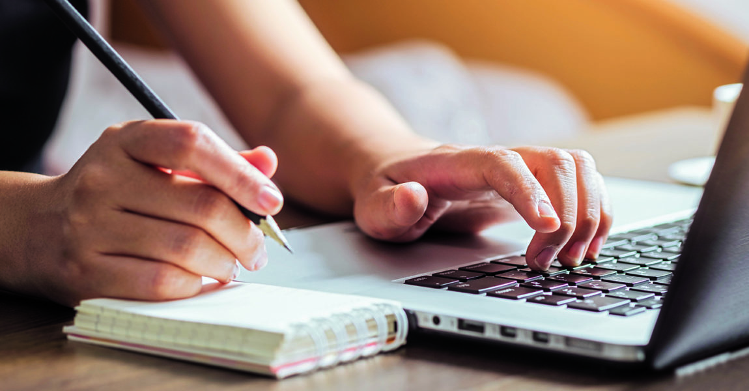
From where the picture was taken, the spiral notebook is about 44.5 cm away.
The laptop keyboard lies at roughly 52.0 cm from the camera.
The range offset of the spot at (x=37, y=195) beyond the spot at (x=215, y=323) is 7.7 cm.
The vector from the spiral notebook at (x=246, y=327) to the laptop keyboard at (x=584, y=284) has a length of 16.9 cm.
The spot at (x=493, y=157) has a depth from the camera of 57.9 cm.
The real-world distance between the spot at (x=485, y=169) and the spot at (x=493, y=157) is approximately 0.8 cm.
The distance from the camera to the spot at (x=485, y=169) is 58.1 cm.
